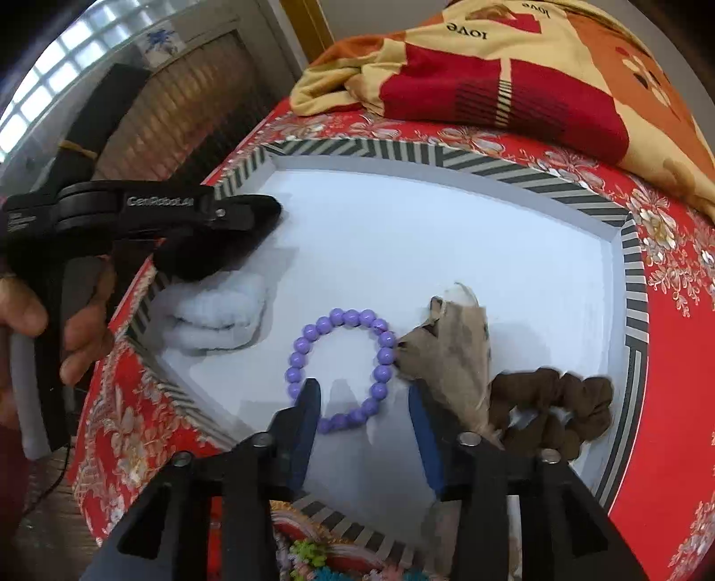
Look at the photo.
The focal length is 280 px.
I wonder if the surface at (x=547, y=155) is further away from the camera than the surface at (x=408, y=96). Write 1 for yes and 0 for no. 0
Checking: how far is the surface at (x=205, y=431) from my camera right now? roughly 0.118 m
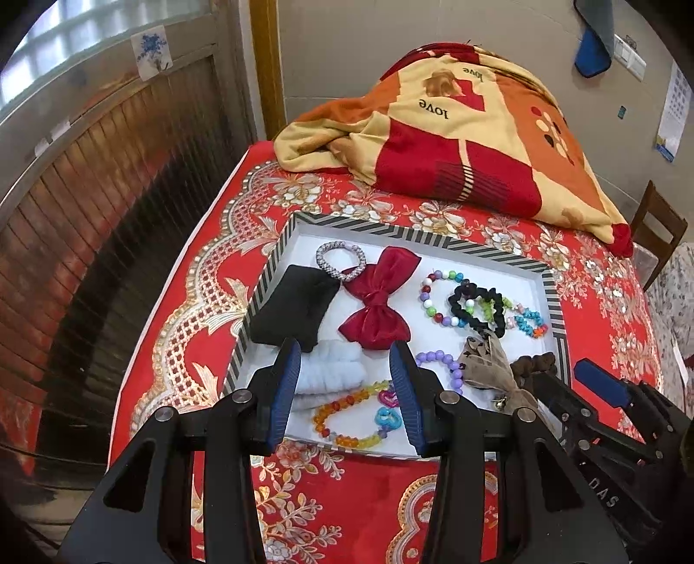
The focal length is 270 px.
I wonder if the surface at (x=383, y=108) is further away from the camera than the surface at (x=221, y=252). Write 1 for yes and 0 for no. 1
Checking: how far is the surface at (x=181, y=175) from my camera right now? roughly 0.399 m
